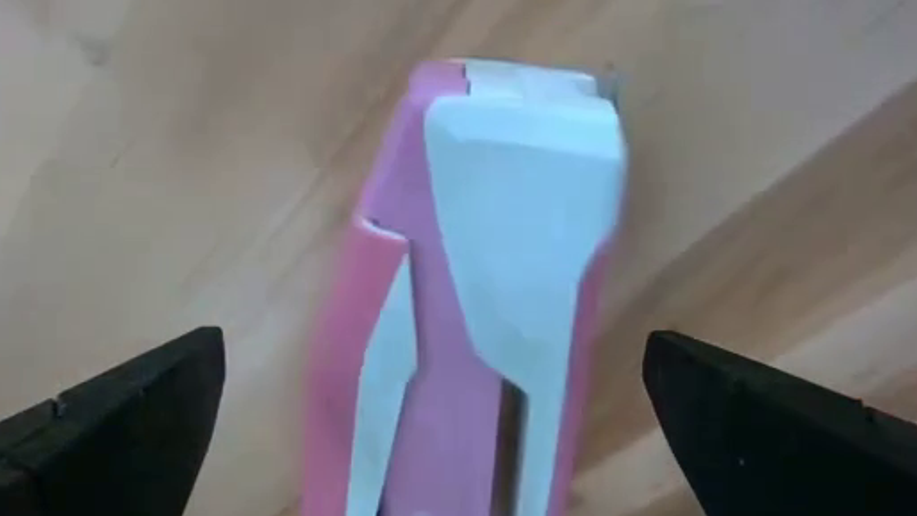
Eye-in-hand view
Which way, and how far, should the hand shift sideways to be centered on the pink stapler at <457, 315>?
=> That's 0.005 meters to the right.
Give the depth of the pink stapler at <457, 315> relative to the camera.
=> 0.122 meters from the camera.
